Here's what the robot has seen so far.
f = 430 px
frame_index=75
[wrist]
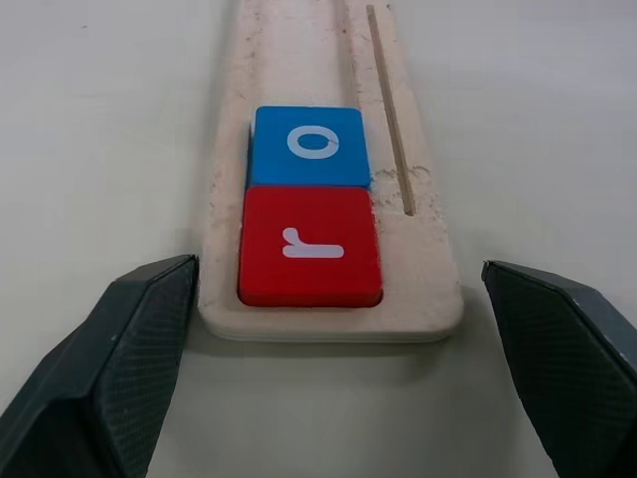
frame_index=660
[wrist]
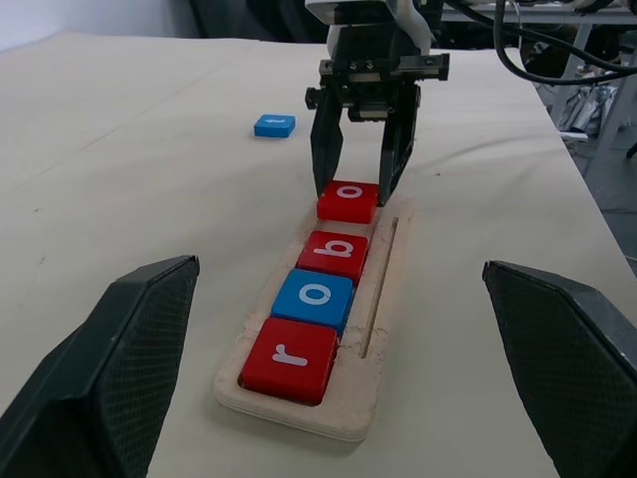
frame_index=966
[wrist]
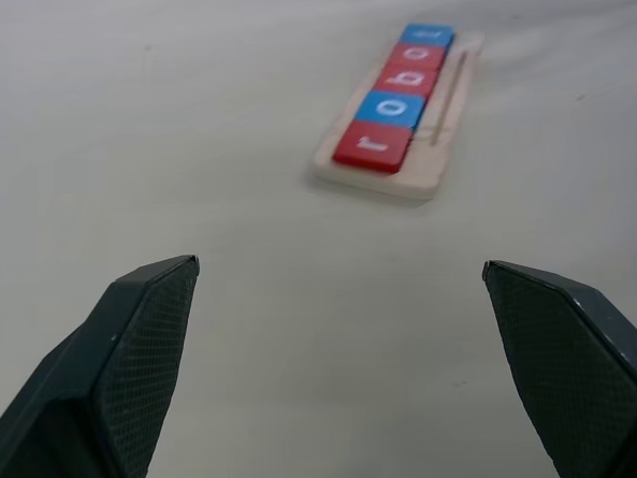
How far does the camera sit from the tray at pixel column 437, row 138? roughly 19.9 cm
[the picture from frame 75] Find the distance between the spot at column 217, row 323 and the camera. roughly 8.8 cm
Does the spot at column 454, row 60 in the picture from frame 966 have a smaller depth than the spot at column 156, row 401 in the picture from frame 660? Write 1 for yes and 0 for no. 0
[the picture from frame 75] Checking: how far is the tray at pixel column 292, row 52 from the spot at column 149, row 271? roughly 10.3 cm
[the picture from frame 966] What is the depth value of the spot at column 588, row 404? roughly 6.4 cm
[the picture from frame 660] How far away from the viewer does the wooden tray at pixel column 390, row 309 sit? roughly 17.7 cm
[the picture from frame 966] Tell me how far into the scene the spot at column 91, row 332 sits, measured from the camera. roughly 6.3 cm
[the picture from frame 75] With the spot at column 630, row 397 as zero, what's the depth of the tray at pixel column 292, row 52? roughly 9.1 cm
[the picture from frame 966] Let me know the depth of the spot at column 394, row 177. roughly 18.0 cm
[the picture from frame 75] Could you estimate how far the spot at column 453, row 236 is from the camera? roughly 11.8 cm
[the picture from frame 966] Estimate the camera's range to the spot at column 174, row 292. roughly 8.3 cm
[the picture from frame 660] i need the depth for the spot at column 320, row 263 roughly 19.7 cm
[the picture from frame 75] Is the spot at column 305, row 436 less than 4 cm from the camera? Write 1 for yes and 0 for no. 0
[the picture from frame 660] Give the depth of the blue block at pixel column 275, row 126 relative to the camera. roughly 34.6 cm
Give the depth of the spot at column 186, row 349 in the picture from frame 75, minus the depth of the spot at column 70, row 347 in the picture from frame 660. 3.5 cm
